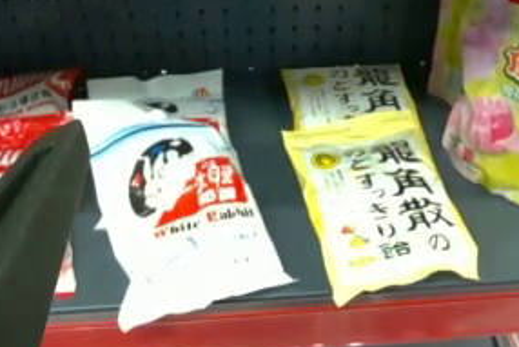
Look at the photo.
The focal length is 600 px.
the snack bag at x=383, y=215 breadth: 11.7 cm.
